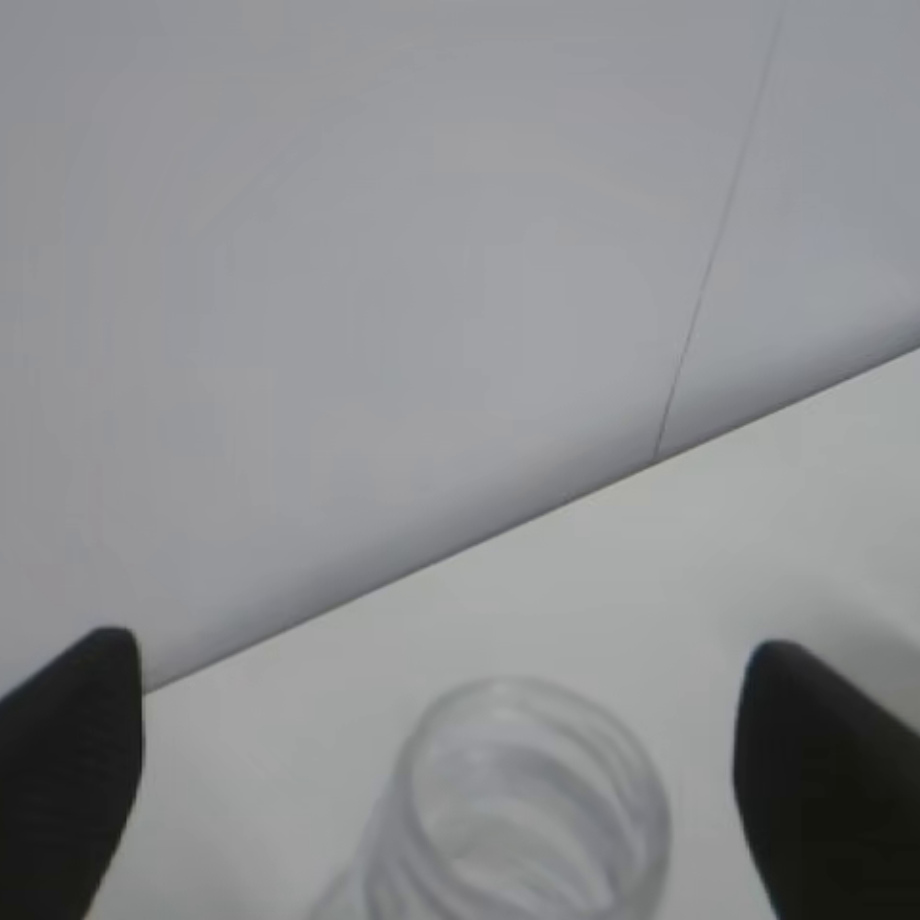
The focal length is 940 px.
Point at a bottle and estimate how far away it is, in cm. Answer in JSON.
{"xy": [514, 807], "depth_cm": 29.6}
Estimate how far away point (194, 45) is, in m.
0.233
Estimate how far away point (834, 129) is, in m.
0.475
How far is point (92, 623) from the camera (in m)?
0.310
